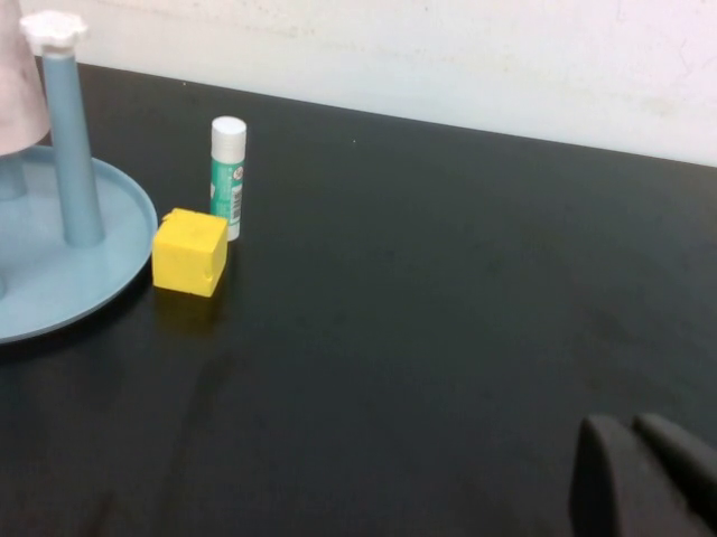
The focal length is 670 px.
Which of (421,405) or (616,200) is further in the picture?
(616,200)

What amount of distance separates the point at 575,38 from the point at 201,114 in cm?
33.3

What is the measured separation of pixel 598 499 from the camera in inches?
3.95

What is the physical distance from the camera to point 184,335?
0.386m

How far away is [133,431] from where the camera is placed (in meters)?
0.335

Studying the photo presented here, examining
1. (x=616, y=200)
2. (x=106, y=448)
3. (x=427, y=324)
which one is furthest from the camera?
(x=616, y=200)

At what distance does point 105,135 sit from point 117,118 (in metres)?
0.028

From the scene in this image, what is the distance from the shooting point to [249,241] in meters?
0.458

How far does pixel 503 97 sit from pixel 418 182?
0.157 metres

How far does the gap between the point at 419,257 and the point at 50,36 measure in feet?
0.869

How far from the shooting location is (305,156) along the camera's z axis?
549 millimetres

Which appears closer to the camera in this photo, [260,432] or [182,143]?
[260,432]

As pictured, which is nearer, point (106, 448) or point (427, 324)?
point (106, 448)

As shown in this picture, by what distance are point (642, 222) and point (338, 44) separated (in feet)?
0.998

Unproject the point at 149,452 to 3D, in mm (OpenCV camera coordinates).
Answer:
(-97, 85, 328)

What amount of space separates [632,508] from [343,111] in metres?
0.559

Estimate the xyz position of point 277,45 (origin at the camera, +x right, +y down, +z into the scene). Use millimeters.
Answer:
(-65, -209, 611)

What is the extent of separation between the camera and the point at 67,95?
13.93 inches

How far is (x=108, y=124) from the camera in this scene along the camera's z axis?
53.1cm

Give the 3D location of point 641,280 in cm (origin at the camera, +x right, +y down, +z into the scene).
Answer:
(21.6, 0.2, 50.6)

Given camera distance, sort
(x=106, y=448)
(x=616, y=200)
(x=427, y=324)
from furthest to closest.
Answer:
(x=616, y=200) > (x=427, y=324) > (x=106, y=448)

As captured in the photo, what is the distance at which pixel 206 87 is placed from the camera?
605 mm

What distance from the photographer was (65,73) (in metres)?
0.344
